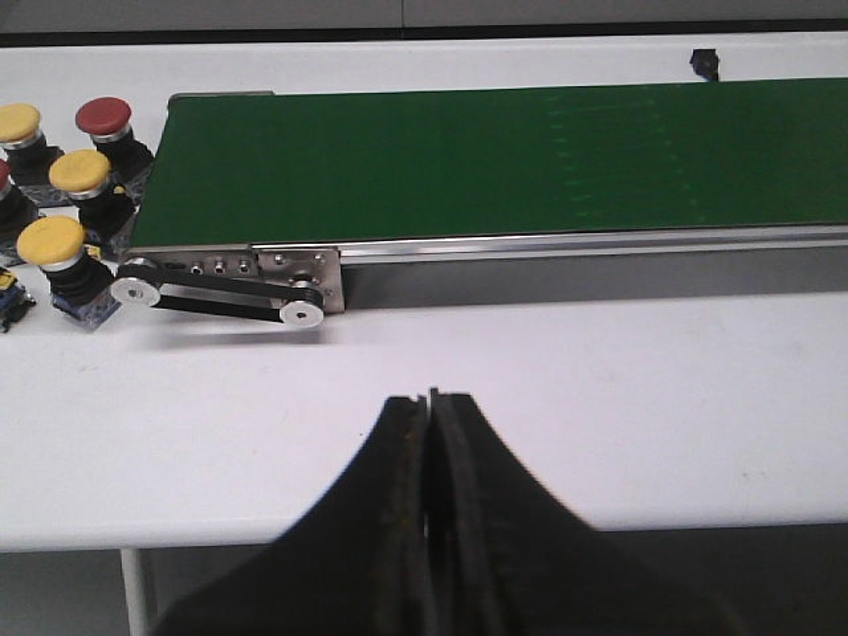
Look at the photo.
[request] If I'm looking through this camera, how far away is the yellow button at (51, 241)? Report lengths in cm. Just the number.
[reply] 39.6
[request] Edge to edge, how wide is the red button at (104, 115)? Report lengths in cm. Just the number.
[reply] 3.7
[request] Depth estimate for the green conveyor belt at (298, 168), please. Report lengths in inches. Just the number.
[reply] 17.4
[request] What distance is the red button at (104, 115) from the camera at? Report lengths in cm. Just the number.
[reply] 46.7
